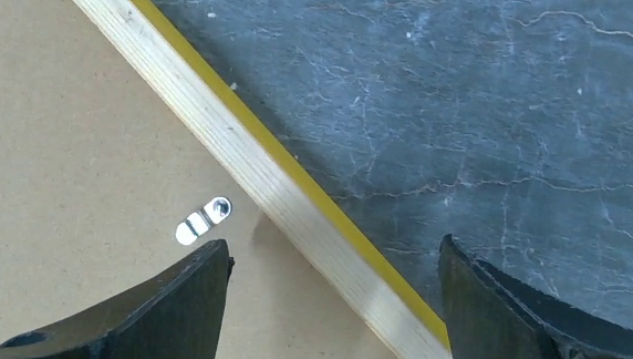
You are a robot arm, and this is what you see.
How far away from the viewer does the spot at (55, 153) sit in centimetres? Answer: ~18.5 cm
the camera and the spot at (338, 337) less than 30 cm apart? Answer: yes
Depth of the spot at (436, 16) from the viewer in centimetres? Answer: ~15.8 cm
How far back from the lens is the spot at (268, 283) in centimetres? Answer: ~17.6 cm
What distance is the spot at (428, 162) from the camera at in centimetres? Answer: ~16.4 cm
